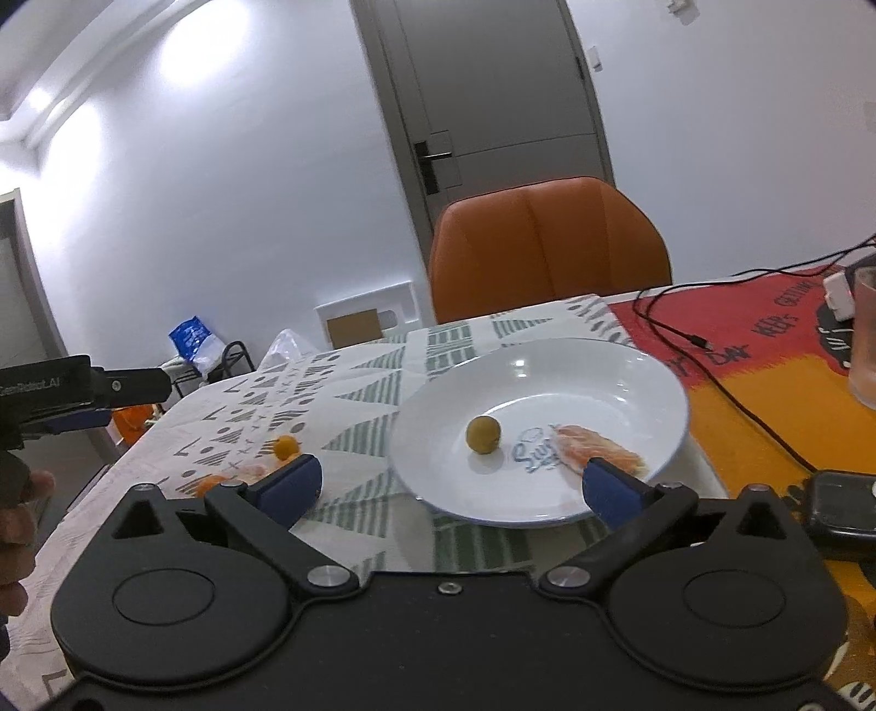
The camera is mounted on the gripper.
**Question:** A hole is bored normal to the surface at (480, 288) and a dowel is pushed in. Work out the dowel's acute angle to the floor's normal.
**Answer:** 67 deg.

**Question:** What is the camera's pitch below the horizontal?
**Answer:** 24 deg.

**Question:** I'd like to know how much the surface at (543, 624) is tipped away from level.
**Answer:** 21 deg.

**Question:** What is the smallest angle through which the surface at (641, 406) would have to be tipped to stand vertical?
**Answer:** 49 deg.

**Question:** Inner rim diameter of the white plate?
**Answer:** 19 centimetres.

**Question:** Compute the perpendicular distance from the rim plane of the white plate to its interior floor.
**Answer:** 3 centimetres.

